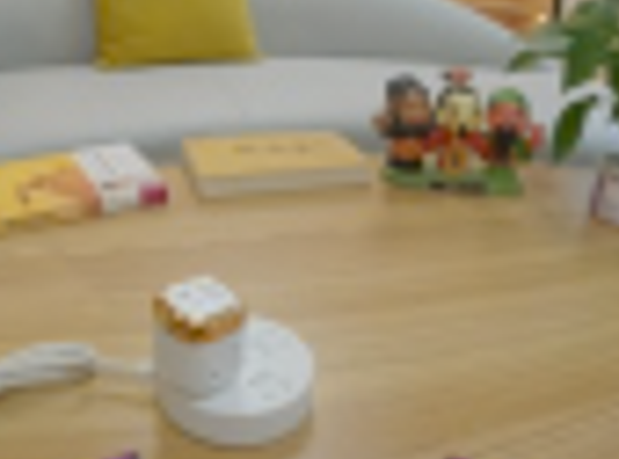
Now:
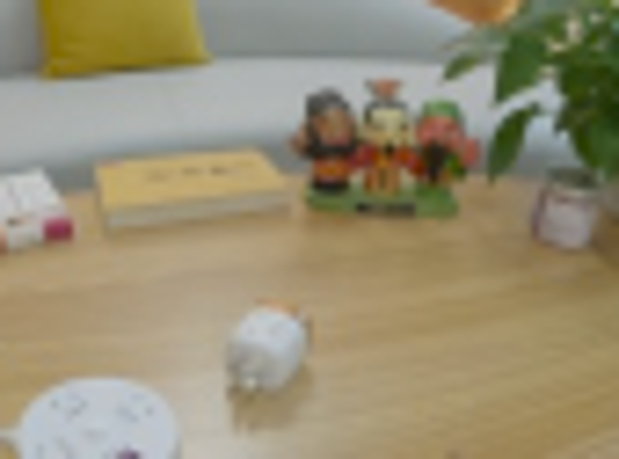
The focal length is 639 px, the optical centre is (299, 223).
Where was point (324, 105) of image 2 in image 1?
[404, 89]
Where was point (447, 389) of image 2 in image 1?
[534, 336]
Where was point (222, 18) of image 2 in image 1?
[273, 16]
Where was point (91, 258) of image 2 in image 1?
[187, 221]
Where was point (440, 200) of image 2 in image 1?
[507, 180]
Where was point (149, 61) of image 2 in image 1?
[203, 55]
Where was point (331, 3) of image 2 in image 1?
[378, 6]
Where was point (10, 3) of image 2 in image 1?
out of view
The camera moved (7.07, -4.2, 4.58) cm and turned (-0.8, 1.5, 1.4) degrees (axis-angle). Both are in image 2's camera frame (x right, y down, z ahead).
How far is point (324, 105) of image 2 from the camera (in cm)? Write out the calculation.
Same point in image 1: (404, 89)
Lens distortion: small
Corrected for the turn = (404, 89) rotated by (0.8, -1.5, -1.4) degrees = (384, 78)
Shift in x = 384 − 324 = 60 px
Pixels from centre = 384 − 299 = 85 px
Depth = (focal length × move right − pixels from centre × move ahead) ÷ shift = (639 × 7.07 − 85 × 4.58) ÷ 60 = (4517.73 − 389.3) ÷ 60 = 4128.43 ÷ 60 = 68.8 cm
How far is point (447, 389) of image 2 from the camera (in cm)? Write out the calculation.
Same point in image 1: (534, 336)
Lens distortion: too large to triangulate
Depth by eye ≈ 44.8 cm
